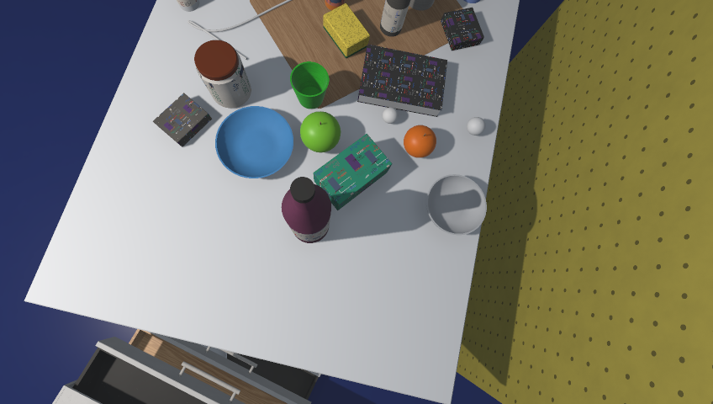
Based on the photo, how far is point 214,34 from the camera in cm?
80.4

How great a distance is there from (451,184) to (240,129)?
0.460 meters

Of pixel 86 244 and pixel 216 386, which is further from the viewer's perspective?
pixel 216 386

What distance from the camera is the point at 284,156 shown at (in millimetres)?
743

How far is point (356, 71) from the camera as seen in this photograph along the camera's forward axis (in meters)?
0.816

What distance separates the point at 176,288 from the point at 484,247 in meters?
0.924

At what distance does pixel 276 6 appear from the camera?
826 millimetres

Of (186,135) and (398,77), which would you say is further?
(398,77)

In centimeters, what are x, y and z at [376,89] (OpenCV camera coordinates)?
(4.2, -24.0, 77.6)

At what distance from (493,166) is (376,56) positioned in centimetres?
71.6

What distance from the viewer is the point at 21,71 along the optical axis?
145.0 cm

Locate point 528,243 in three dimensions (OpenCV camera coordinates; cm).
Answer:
(44.6, 10.8, 94.2)

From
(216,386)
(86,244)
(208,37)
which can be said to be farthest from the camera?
(216,386)

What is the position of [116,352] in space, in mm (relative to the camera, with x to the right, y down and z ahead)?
(-592, 370, 896)

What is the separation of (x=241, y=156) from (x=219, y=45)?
0.211 metres

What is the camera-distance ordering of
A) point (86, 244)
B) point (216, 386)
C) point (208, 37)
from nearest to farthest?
point (86, 244), point (208, 37), point (216, 386)

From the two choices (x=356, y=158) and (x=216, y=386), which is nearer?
(x=356, y=158)

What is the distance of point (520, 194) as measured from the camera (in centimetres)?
105.7

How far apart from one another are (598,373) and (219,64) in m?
0.853

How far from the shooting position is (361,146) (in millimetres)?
713

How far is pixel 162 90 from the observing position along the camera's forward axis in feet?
2.516

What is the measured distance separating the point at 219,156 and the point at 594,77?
85.8cm

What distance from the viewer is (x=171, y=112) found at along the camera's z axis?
0.730 meters
